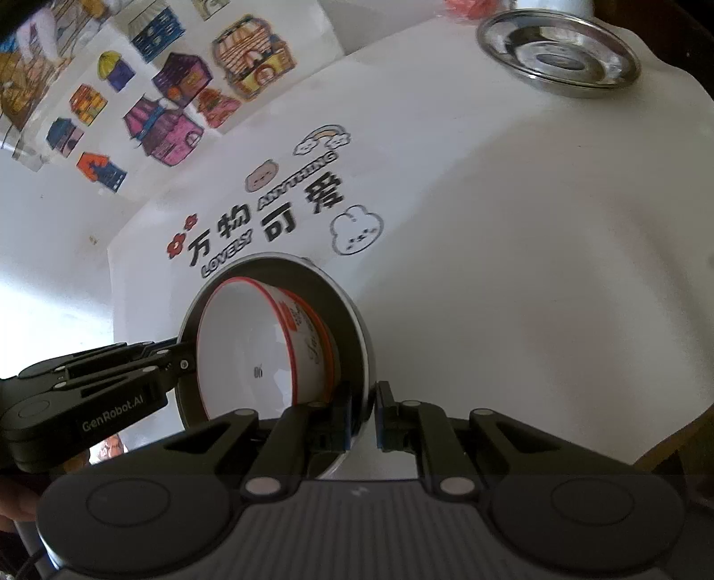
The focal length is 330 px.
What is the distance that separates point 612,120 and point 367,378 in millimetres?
286

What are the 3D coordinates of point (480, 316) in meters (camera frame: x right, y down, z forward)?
(0.073, 0.004, 0.192)

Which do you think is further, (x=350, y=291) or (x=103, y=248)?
(x=103, y=248)

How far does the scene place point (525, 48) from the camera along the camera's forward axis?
221 mm

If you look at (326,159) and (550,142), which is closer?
(550,142)

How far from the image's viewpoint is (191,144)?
0.353m

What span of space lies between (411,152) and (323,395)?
210 mm

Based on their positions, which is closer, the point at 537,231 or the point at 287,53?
the point at 537,231

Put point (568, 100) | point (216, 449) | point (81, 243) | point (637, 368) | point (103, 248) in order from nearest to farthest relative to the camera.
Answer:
1. point (216, 449)
2. point (637, 368)
3. point (568, 100)
4. point (81, 243)
5. point (103, 248)

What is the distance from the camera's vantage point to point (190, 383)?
156 mm

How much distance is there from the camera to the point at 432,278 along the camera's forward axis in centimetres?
21.0

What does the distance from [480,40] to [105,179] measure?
1.554ft

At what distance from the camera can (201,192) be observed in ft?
1.105

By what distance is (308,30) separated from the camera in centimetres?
27.8

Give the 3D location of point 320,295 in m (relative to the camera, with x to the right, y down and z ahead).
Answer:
(-0.017, -0.006, 0.138)

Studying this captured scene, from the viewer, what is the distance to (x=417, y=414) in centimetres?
9.3

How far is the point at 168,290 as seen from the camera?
0.310 metres

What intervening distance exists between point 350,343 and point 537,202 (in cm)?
16.7

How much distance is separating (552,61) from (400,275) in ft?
0.881

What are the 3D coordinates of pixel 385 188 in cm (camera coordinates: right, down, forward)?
(2.0, -9.4, 24.4)

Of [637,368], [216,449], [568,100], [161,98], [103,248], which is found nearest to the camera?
[216,449]

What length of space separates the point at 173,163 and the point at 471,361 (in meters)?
0.429

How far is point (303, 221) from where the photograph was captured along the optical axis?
10.42 inches
